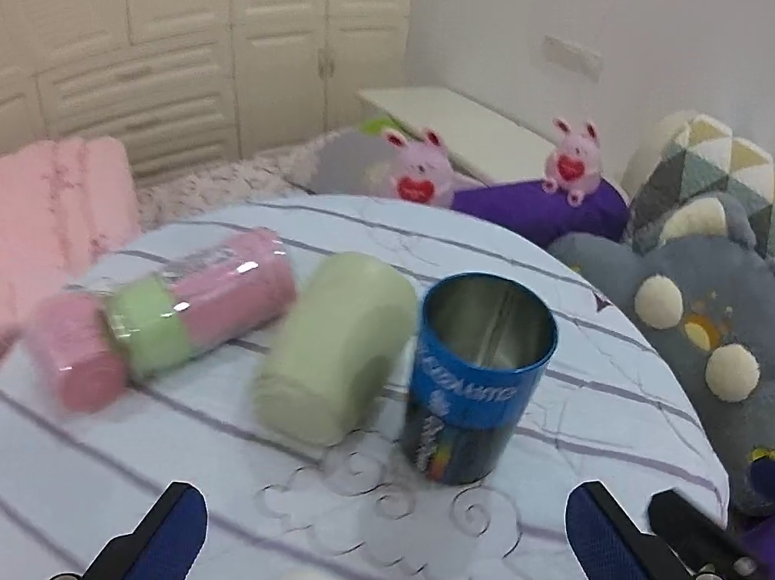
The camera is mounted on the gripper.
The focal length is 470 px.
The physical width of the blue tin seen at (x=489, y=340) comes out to 6 centimeters.
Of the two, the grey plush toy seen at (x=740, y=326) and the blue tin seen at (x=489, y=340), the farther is the grey plush toy.
